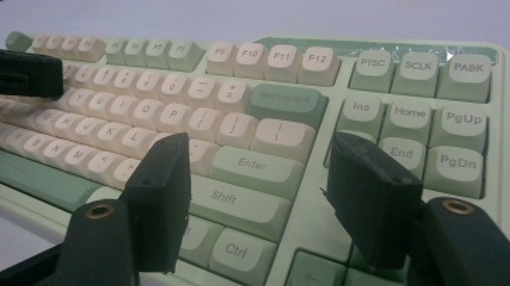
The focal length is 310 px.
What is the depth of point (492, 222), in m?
0.066
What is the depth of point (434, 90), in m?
0.133
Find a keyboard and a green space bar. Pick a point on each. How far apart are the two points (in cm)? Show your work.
Keyboard: at (260, 97), depth: about 15.1 cm
Green space bar: at (62, 189), depth: about 15.7 cm
Gap in the image plane: about 11.2 cm
Depth gap = 15.7 - 15.1 = 0.6 cm
Straight-line distance = sqrt(gap in the image plane^2 + depth gap^2) = sqrt(11.2^2 + 0.6^2) = 11.2 cm
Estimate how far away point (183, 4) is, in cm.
30.9
